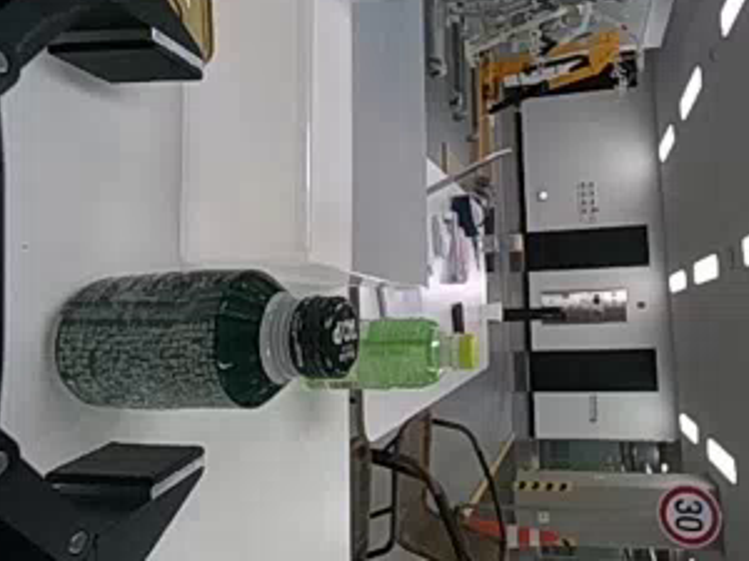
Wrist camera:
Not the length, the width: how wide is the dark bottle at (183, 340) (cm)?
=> Around 6.0 cm across.
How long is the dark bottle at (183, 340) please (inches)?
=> I'd say 5.3 in.
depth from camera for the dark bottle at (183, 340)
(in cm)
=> It's about 22.9 cm away.
